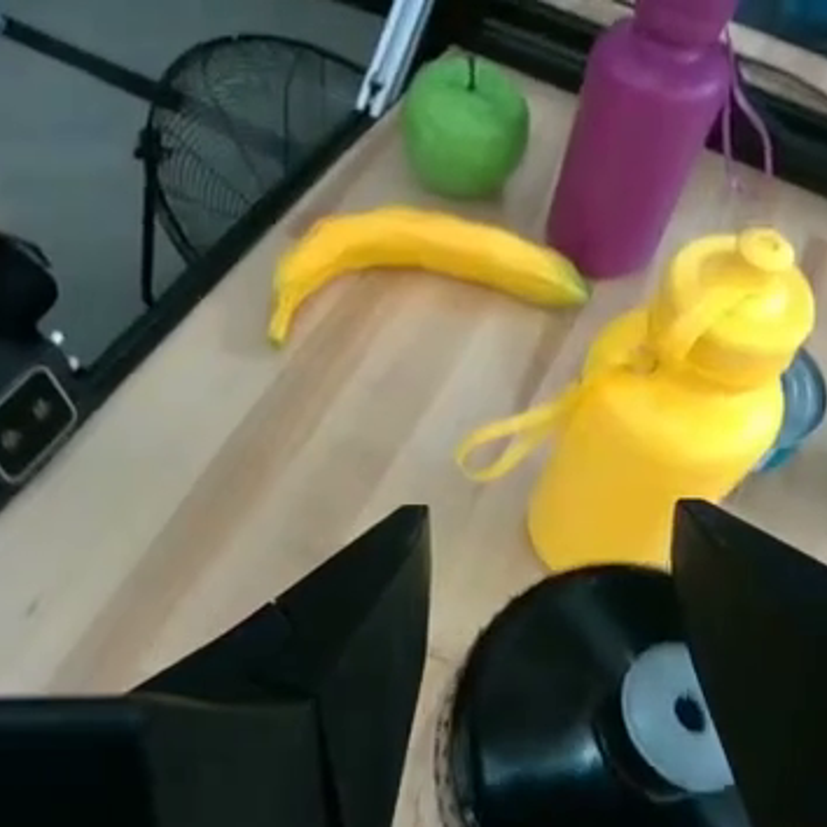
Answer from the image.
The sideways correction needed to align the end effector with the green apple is 2.9 cm left.
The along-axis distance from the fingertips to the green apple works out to 38.0 cm.
